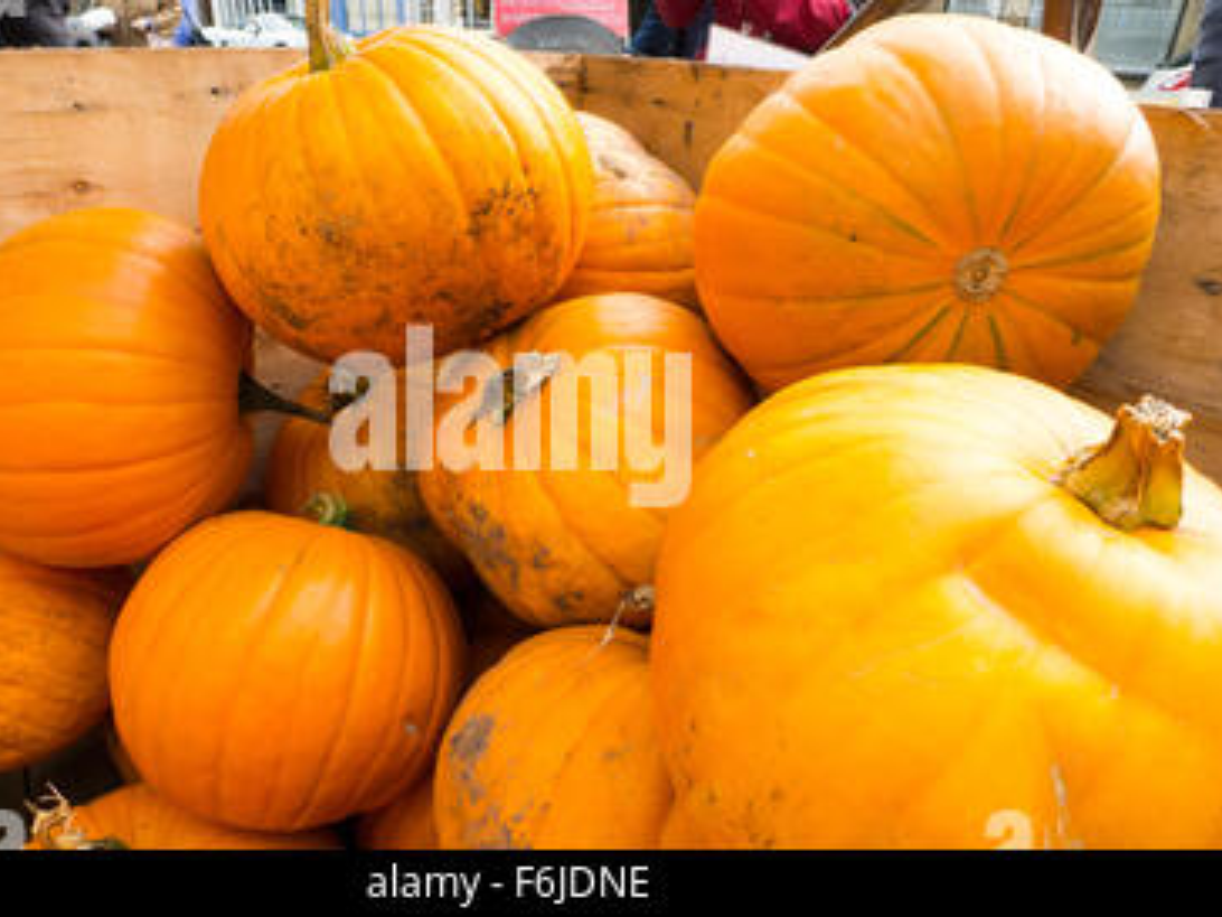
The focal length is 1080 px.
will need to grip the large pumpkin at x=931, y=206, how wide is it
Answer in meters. 0.352 m.
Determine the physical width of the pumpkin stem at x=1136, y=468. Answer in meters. 0.053 m.
